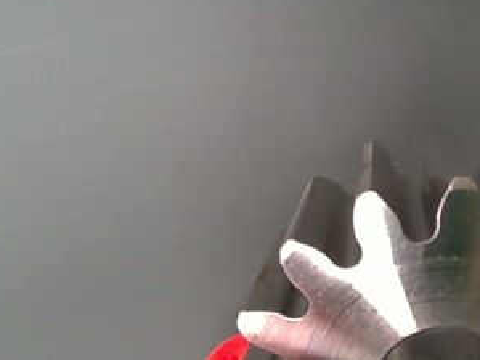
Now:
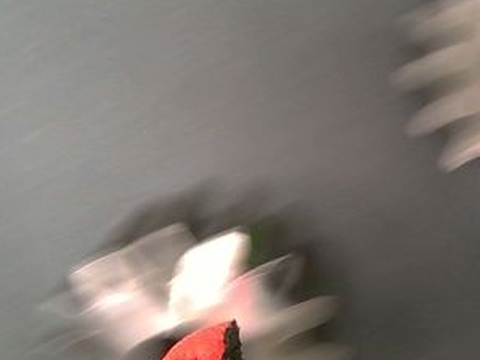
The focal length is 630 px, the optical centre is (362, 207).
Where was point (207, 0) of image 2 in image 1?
[94, 350]
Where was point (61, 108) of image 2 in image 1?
out of view
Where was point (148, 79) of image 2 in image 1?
out of view
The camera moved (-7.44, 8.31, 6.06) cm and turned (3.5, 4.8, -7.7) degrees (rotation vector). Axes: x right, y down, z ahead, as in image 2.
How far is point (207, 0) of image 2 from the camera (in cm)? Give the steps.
In image 1: (94, 350)
Lens distortion: small
Without the rotation = (94, 350) rotated by (-3.5, -4.8, 7.7) degrees = (4, 355)
Shift in y = 355 - 0 = 355 px
Pixels from centre = 355 - 207 = 148 px
Depth = (focal length * move down - pixels from centre * move ahead) / shift = (630 * 8.31 - 148 * 6.06) / 355 = (5235.3 - 896.88) / 355 = 4338.42 / 355 = 12.2 cm
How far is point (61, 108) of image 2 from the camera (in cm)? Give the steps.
In image 1: out of view, so can't triangulate
Depth by eye ~ 12.8 cm
